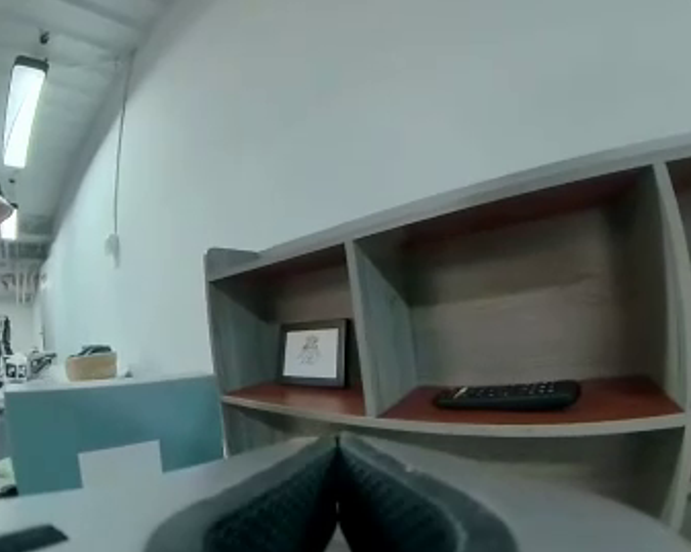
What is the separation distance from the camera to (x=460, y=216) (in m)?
0.302

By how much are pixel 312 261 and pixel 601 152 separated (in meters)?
0.403

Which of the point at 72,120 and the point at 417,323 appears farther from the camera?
the point at 72,120

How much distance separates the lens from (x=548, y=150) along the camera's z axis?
342 mm

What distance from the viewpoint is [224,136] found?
74.2 cm

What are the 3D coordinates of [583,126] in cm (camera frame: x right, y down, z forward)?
(30.0, -19.1, 31.6)

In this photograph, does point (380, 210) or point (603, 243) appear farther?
point (380, 210)

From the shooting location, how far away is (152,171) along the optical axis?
1014mm

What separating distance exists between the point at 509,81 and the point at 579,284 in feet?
0.952

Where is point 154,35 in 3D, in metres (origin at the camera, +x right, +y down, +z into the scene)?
(-0.960, -1.235, 1.200)

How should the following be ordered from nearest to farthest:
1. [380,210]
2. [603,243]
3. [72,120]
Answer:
[603,243] < [380,210] < [72,120]

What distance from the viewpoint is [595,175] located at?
212 mm

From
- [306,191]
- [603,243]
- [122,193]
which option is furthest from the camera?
[122,193]

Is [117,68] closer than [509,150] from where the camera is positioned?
No

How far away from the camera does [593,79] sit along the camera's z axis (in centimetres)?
30.4

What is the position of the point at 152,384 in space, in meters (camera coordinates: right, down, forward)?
(-0.205, 0.115, 0.286)

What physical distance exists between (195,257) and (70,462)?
0.651 meters

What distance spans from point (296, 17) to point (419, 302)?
2.331 ft

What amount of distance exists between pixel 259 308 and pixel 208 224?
326mm

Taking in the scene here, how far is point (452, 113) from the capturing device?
1.363ft

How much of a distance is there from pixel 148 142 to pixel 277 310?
3.311ft

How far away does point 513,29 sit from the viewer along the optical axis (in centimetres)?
35.8

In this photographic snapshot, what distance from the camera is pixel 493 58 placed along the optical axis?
37.8 centimetres
